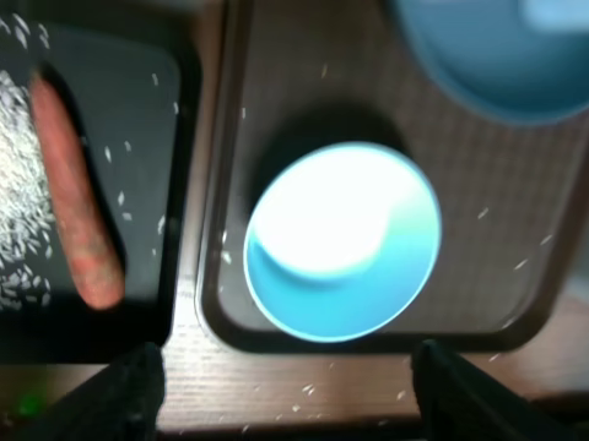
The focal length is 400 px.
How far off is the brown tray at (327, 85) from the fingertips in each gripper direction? 2.7 cm right, 3.9 cm up and 18.9 cm forward
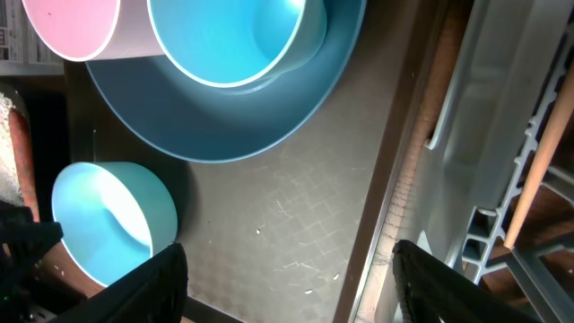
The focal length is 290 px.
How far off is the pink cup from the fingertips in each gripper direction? 11.0 cm left, 7.0 cm up and 10.7 cm forward
